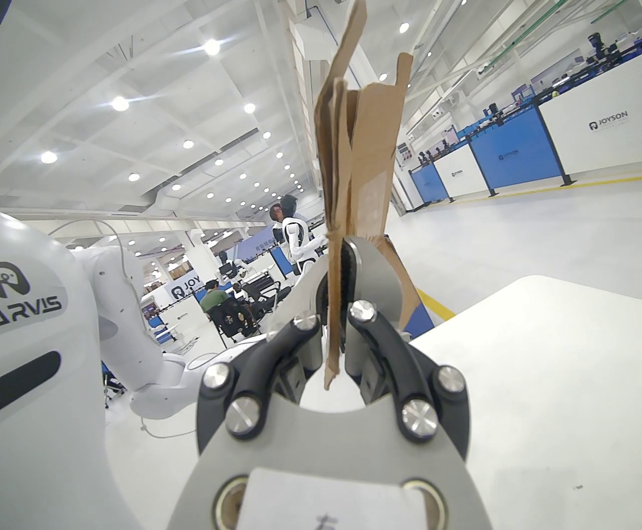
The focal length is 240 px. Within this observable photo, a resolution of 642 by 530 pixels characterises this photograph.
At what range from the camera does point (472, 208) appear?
4344mm

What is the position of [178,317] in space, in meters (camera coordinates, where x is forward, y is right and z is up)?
(4.486, -2.897, -1.208)

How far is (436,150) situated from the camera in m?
5.756

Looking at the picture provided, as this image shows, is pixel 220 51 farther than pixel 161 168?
No

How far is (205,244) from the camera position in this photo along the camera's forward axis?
600.2 cm

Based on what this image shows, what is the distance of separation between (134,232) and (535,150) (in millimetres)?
7657

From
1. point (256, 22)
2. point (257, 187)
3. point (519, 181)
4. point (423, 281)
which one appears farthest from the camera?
point (257, 187)

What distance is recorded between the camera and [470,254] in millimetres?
2767

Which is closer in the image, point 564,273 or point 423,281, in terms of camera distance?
point 564,273

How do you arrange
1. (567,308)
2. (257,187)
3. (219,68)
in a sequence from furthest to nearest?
1. (257,187)
2. (219,68)
3. (567,308)

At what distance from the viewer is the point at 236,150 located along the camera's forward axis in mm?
5522

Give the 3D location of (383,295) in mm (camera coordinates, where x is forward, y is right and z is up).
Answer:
(98, 22, -16)

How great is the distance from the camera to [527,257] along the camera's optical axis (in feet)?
7.004

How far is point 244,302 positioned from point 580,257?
371.2cm

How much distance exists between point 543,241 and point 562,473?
2.585 metres

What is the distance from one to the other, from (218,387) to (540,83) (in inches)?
237.18

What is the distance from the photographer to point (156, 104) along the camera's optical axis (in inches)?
134.41

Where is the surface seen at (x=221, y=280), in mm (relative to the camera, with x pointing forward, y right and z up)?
(4274, -1917, -471)

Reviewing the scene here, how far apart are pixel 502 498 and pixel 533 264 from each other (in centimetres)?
222.5

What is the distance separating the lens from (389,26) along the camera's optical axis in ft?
14.360

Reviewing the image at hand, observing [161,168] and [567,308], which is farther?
[161,168]

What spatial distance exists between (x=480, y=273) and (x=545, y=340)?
2.011 m

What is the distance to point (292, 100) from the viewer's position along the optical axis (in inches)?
195.44
